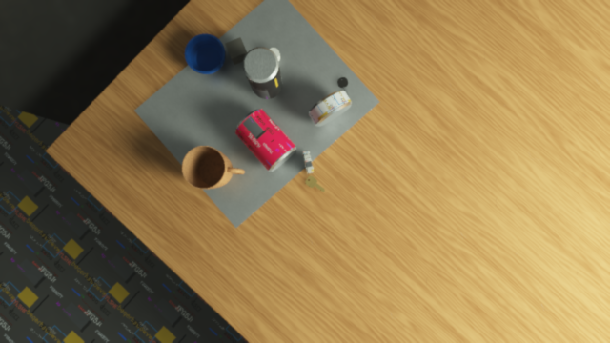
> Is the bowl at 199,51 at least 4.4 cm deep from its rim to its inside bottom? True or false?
False
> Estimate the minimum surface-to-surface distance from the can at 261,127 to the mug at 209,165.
3.5 cm
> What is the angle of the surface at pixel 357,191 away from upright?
90°
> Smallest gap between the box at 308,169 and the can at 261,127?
1.5 cm
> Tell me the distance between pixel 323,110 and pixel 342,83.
11.8 cm
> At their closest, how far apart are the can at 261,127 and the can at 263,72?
3.0 cm
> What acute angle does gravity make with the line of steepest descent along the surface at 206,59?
90°
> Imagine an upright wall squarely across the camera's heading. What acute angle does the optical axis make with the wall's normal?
87°
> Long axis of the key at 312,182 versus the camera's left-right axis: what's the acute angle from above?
36°
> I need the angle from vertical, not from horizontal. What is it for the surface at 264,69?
90°
